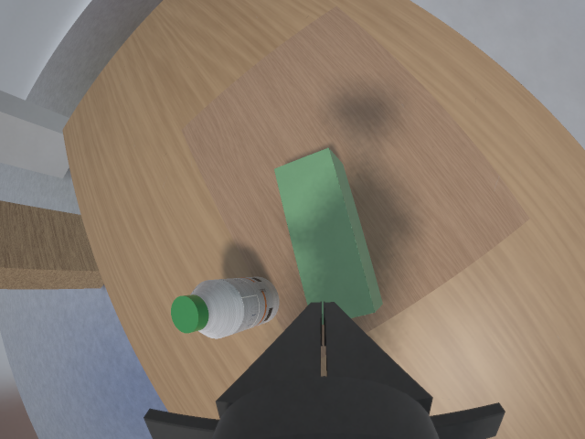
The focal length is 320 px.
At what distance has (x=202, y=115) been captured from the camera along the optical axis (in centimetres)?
41.2

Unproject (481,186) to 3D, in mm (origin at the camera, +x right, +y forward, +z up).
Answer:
(179, 266, 32)

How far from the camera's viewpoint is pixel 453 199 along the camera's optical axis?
0.905ft

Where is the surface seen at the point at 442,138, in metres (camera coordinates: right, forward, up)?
(0.148, 0.286, 0.081)

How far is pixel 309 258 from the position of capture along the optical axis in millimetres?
271

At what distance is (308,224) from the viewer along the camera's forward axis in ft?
0.903

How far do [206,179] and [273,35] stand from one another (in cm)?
21.6

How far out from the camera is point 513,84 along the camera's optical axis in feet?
0.851

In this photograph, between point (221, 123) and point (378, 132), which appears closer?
point (378, 132)

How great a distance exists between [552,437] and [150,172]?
61.1 cm

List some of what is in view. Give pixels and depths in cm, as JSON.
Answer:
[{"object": "bottle", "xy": [226, 306], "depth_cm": 25.3}, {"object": "block", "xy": [327, 234], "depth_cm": 26.7}]

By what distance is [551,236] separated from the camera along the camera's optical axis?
0.232 metres

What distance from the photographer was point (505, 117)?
0.261m

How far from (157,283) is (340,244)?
0.277 m

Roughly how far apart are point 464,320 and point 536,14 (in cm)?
53.6

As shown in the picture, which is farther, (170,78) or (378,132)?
(170,78)

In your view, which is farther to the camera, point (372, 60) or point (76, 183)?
point (76, 183)

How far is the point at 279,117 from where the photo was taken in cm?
36.2
